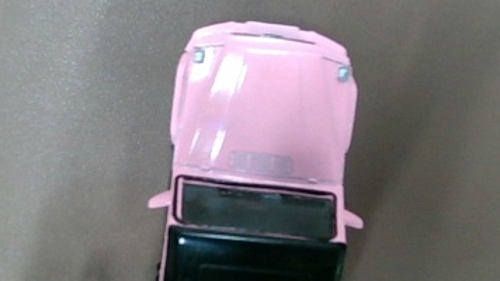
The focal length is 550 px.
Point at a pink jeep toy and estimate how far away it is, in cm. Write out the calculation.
Pixel: (264, 97)
Edge pixels: (166, 225), (345, 232)
Size in the image = √((345 − 166)² + (232 − 225)²) = 179 px
Physical size ≈ 4.2 cm
Distance from the camera = focal length × physical size / size in the image = 550 × 4.2 / 179 = 12.9 cm
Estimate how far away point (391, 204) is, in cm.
17.7
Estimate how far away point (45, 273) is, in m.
0.174
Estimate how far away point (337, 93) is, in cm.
14.0
